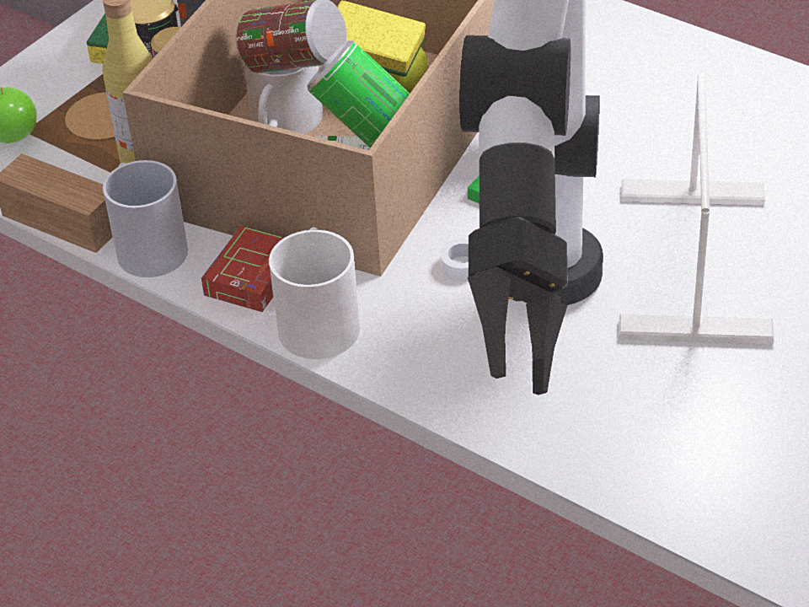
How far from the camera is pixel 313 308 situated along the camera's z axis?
1.928 meters

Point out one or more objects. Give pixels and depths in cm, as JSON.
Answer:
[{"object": "block", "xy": [55, 202], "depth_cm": 209.7}, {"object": "box", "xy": [243, 270], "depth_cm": 204.3}]

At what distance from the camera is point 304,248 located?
198.2 cm

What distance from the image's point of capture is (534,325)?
61.86 inches

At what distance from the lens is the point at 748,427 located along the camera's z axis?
188.0cm

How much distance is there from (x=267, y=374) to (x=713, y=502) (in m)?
1.325

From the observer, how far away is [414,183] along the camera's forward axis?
6.844 feet

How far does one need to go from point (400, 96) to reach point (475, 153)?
184 millimetres

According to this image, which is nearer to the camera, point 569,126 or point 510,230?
point 510,230

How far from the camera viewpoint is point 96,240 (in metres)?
2.109

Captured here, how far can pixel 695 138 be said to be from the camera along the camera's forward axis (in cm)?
207.7

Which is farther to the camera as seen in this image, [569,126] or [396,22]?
[396,22]

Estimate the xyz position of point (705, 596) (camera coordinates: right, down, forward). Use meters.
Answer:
(0.427, 0.415, 2.670)

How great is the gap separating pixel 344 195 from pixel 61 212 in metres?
0.333

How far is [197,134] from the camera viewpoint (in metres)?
2.041

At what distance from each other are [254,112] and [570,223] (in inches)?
18.50

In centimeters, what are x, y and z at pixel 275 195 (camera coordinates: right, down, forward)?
(-14.1, -11.8, 205.2)

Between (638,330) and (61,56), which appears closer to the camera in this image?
(638,330)
